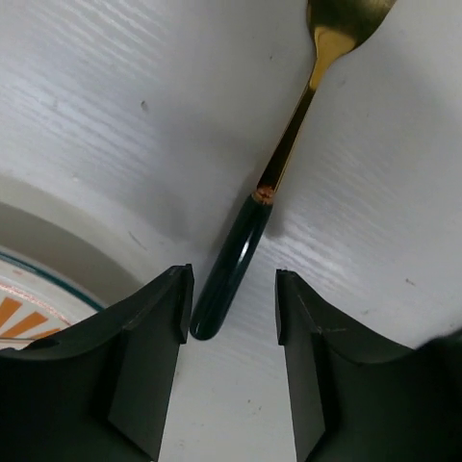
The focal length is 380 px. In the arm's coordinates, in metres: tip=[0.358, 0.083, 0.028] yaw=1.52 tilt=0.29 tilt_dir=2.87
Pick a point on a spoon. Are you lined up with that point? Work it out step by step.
Spoon: at (341, 24)
Going straight down, the gripper lands at: (230, 263)
Offset right in the picture ≈ 0.035 m
Offset up in the picture ≈ 0.087 m
Picture right, in the arm's axes = (cos(yaw), sin(yaw)) = (cos(1.52), sin(1.52)) = (0.051, 0.999)
Picture up, in the arm's axes = (-sin(yaw), cos(yaw)) = (-0.999, 0.051)
Move = offset right × picture right + offset up × picture up = 0.035 × (0.051, 0.999) + 0.087 × (-0.999, 0.051) = (-0.085, 0.039) m
Target = tip + move = (0.358, 0.083) + (-0.085, 0.039) = (0.273, 0.122) m
Length of the move = √((-0.085)² + 0.039²) = 0.094 m
Lined up (within 0.02 m)? 0.094 ≥ 0.02, so no
